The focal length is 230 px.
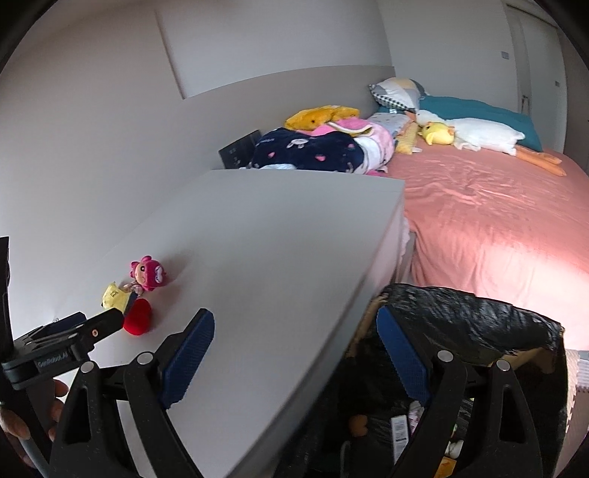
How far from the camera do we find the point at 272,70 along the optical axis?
2.147ft

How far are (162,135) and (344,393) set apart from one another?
62.7cm

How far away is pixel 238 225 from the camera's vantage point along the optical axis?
32.4cm

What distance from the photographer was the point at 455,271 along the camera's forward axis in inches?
24.43

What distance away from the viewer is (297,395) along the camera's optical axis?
0.473 ft

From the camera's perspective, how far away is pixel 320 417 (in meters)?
0.19

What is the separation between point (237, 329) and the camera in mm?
194

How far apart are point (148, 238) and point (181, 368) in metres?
0.40

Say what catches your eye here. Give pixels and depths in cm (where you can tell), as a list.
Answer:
- teal pillow (478,108)
- pink bed (492,216): 57.0 cm
- yellow plush duck (439,133): 100.9 cm
- black-lined trash bin (481,318): 21.8 cm

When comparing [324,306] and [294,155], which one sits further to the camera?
[294,155]

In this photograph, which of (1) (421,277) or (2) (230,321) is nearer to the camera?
(2) (230,321)

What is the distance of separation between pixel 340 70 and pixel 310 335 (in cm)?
133.9

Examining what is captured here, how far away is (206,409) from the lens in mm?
137

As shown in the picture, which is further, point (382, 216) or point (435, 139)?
point (435, 139)

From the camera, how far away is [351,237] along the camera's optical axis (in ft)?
0.82

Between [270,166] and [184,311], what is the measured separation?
39.9 cm

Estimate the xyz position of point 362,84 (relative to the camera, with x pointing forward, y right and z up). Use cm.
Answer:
(126.1, 46.1, 106.9)

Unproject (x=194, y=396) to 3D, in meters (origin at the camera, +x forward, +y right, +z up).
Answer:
(0.147, -0.086, -0.133)
